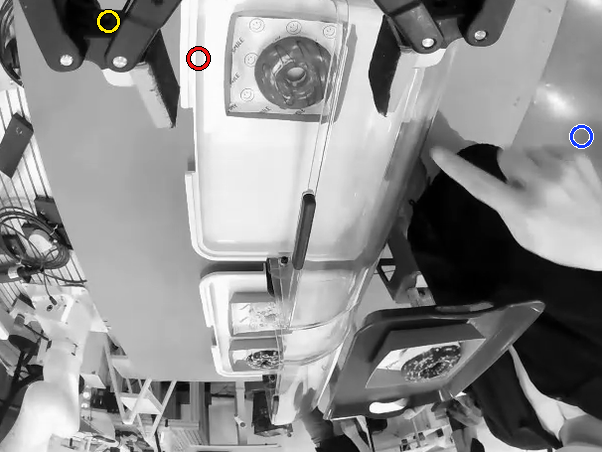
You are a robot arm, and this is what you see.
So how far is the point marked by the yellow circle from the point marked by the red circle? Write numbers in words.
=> thirty-three centimetres
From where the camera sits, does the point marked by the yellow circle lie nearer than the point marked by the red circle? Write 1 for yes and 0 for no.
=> 1
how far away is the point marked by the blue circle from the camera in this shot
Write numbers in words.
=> one hundred sixty-one centimetres
